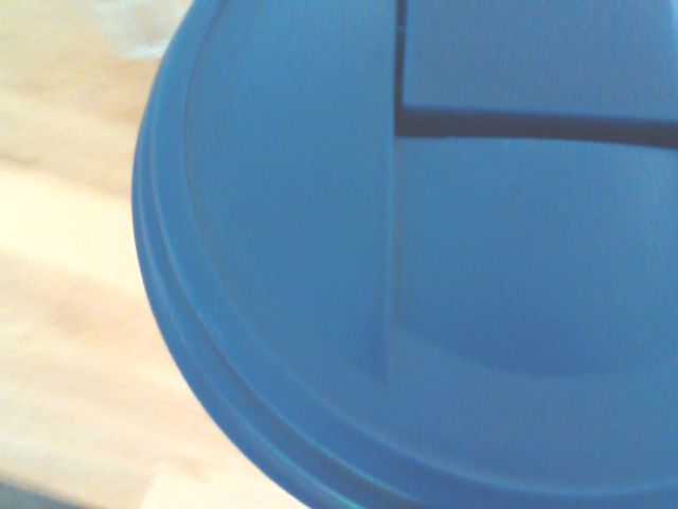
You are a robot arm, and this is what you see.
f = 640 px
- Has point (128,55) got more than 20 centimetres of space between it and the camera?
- yep
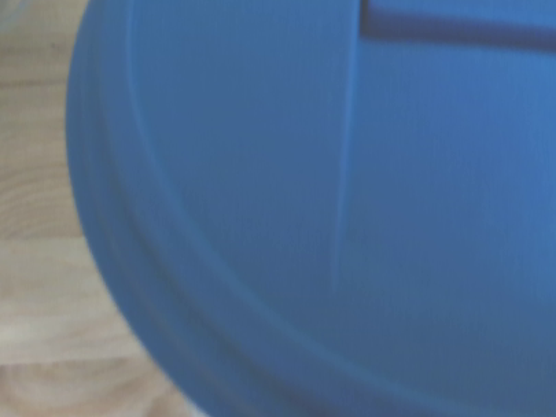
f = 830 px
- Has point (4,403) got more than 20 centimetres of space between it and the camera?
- yep
